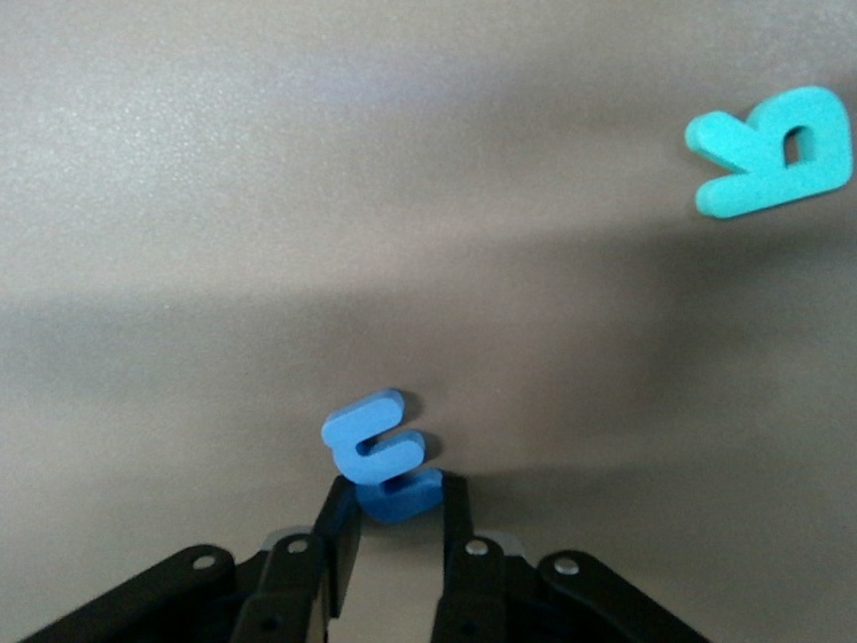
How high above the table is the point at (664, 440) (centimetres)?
Approx. 0.0 centimetres

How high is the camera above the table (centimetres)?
Approx. 13.9 centimetres

